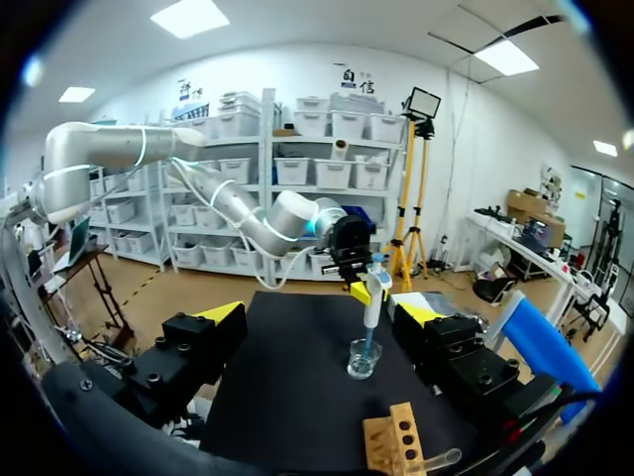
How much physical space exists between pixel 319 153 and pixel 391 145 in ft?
2.441

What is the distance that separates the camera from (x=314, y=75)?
5.871 feet

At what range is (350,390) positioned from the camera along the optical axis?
34.9cm

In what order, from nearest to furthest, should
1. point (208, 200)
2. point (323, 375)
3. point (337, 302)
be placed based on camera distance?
point (323, 375) → point (208, 200) → point (337, 302)

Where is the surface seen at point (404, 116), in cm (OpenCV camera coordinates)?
(68.9, -94.5, 143.9)

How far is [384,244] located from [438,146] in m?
1.336

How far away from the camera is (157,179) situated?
1859 millimetres

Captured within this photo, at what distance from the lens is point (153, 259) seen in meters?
1.945

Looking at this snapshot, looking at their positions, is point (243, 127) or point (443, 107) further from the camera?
point (443, 107)

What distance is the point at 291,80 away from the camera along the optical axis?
1.805 metres

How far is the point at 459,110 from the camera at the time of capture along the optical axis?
1.855 metres

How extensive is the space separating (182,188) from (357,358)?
204.6cm

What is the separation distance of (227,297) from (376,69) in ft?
9.250

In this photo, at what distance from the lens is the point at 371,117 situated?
149.3cm

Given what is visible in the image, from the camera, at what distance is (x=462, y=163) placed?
6.810ft

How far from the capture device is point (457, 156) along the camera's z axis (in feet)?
6.733

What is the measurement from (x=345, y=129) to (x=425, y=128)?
0.740m

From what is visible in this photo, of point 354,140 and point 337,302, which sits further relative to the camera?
point 354,140

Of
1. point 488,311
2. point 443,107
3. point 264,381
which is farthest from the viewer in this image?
point 443,107

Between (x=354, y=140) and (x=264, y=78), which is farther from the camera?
(x=264, y=78)

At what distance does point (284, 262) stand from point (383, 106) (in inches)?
76.28

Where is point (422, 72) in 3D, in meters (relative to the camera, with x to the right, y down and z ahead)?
(1.203, -1.876, 1.726)

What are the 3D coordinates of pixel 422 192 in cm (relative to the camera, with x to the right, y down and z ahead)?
(95.2, -36.0, 177.8)
